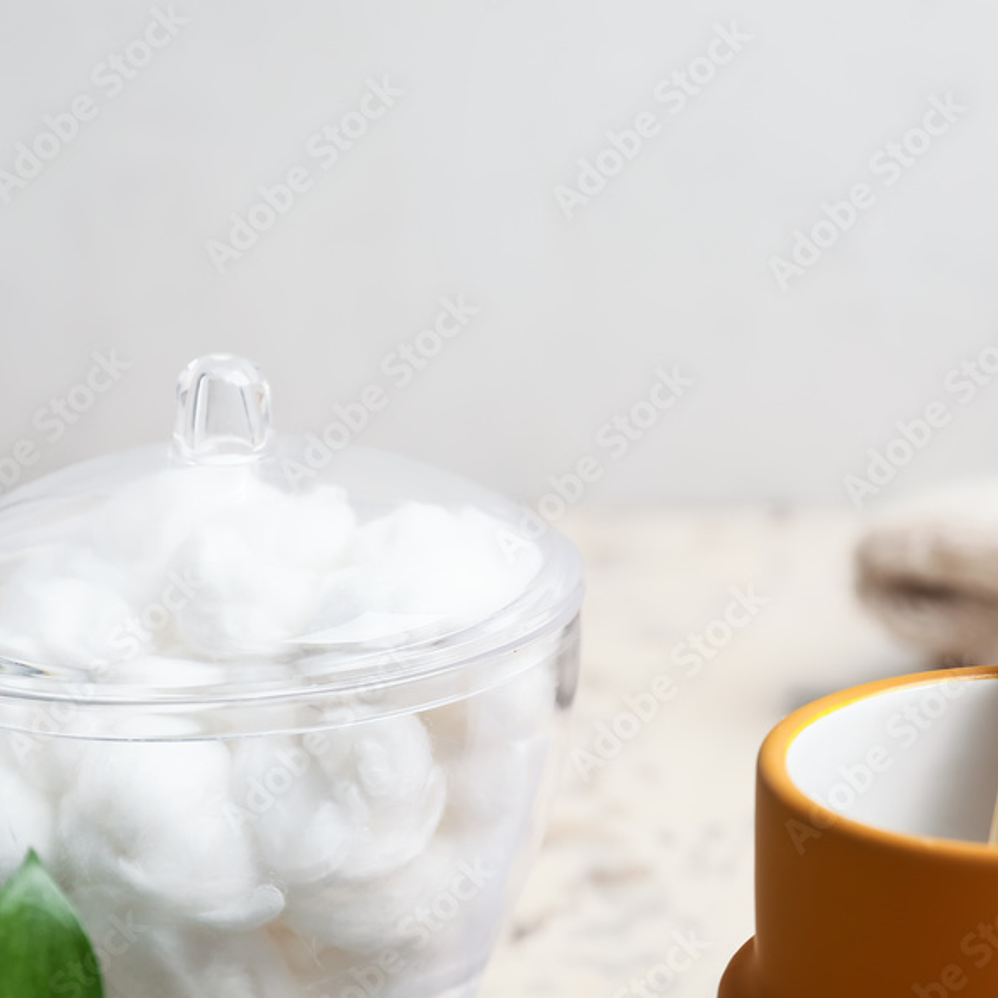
**What is the longest dimension of the cotton ball at x=165, y=832 (centimeters)? No need to be exact.**
4

**Can you measure the white interior of cup at x=964, y=758 to the cotton ball at x=165, y=832 (centimeters)? No need to be exact.**
12

**What's the camera depth reading for the cotton ball at x=165, y=832 (centimeters)? No need to be exact.**
31

